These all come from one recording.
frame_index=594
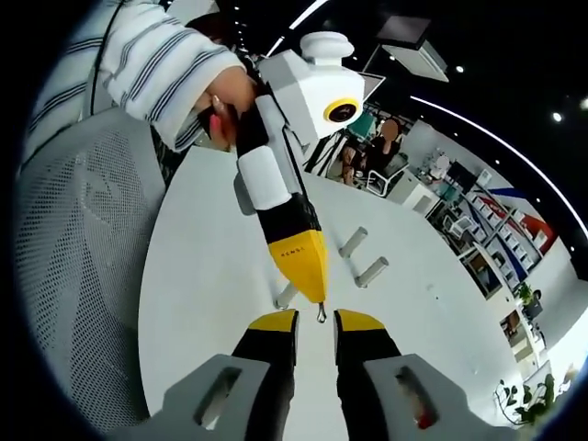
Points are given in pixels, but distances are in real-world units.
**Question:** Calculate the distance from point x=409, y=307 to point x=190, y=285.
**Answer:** 379 millimeters

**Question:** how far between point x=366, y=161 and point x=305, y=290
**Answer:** 2264 millimeters

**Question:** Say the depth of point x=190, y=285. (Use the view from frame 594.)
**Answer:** 183 millimeters

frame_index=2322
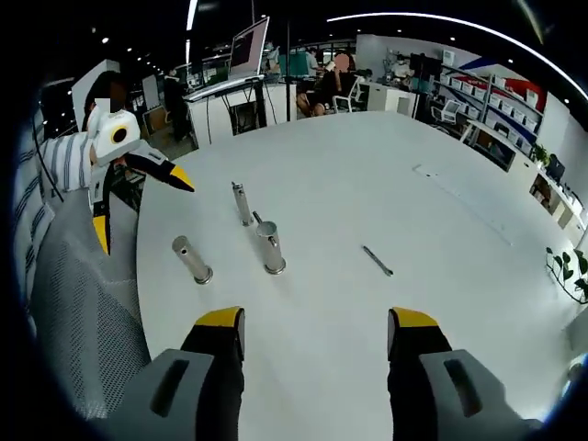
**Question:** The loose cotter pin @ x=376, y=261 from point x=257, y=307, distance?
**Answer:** 149 millimeters

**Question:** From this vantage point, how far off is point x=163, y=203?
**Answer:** 310 millimeters

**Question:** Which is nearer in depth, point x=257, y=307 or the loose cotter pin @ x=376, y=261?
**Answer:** point x=257, y=307

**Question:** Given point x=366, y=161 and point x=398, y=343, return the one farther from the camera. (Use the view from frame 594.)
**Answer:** point x=366, y=161

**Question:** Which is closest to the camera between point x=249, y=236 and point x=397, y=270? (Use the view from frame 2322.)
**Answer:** point x=397, y=270

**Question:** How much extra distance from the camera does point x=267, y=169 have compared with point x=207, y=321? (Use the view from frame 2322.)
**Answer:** 296 millimeters

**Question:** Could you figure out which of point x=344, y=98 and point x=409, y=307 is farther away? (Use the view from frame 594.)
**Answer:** point x=409, y=307

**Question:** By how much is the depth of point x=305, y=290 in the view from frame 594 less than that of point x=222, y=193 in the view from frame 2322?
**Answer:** 217 millimeters

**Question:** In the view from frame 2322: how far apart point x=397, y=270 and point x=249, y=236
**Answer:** 196 millimeters

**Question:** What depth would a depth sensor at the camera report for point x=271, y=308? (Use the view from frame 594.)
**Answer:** 212 millimeters

